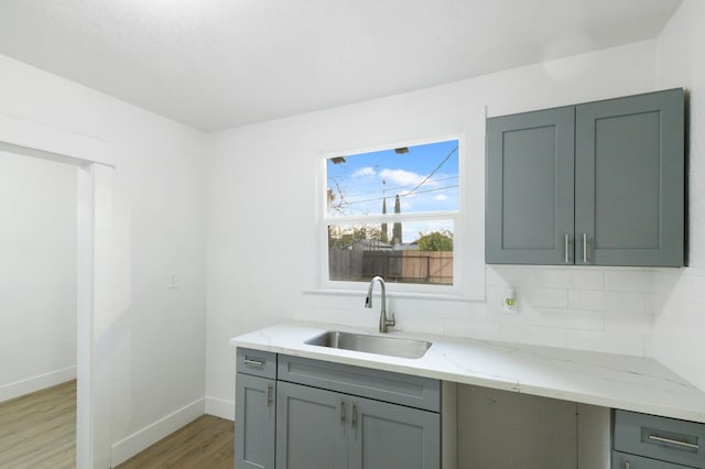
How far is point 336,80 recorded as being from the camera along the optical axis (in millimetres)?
2258

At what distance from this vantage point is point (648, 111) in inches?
63.0

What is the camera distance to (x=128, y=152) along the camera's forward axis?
8.50 feet

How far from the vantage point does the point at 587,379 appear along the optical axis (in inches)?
61.8

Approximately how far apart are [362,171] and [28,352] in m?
3.74

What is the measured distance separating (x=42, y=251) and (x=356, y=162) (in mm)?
3424

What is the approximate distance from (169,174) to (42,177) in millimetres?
1890

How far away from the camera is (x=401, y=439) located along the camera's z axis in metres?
1.75

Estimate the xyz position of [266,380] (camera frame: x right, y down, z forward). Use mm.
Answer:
(-506, 855, 2104)

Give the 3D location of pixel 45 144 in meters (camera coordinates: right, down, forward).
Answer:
(-1.78, -0.52, 2.09)

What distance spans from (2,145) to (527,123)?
9.21 ft

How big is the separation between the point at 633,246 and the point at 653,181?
11.7 inches

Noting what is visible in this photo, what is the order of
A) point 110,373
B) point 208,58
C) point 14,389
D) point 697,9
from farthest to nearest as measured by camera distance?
point 14,389 > point 110,373 > point 208,58 > point 697,9

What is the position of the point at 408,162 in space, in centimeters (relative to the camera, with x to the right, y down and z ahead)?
(40, -51, 255)

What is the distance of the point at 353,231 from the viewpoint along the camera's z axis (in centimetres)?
275

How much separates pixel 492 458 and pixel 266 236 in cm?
219

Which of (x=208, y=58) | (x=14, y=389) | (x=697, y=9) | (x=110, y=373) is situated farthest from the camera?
(x=14, y=389)

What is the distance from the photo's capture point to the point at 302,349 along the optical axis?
2.00 m

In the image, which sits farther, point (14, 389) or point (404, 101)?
point (14, 389)

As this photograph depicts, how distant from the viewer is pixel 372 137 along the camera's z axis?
8.41ft

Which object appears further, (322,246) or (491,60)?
(322,246)

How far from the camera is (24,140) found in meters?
1.99

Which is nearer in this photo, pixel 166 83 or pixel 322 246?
pixel 166 83
